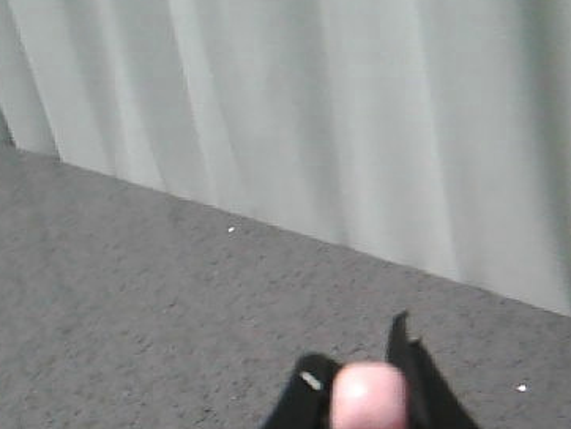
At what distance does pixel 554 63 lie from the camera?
0.567m

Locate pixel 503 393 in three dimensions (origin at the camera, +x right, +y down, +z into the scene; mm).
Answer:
(177, 145, 621)

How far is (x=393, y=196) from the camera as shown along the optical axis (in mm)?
744

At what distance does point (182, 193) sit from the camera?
3.150 ft

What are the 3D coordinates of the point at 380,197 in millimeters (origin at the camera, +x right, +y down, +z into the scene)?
(94, -16, 756)

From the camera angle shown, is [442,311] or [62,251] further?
[62,251]

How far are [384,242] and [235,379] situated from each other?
211 millimetres

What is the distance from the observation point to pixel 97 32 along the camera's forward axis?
2.950 feet

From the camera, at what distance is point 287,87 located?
0.749 meters

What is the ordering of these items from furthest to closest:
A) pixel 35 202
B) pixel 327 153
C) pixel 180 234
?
pixel 35 202, pixel 180 234, pixel 327 153

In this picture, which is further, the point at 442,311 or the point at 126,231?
the point at 126,231

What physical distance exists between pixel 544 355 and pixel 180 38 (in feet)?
1.539

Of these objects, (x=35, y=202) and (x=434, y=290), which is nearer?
(x=434, y=290)

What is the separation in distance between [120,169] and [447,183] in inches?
19.16

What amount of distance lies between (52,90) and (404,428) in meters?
0.993

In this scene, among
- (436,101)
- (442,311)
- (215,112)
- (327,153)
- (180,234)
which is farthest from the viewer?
(180,234)

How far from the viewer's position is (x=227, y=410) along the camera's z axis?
2.147ft

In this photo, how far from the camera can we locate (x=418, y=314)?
0.719 metres

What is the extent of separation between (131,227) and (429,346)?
40.4 centimetres

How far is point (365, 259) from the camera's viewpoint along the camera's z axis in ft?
2.639

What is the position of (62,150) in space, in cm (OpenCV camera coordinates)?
(-29.9, -8.7, 107.8)

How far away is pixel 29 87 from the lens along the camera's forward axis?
3.448 feet

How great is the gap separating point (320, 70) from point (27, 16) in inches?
17.05
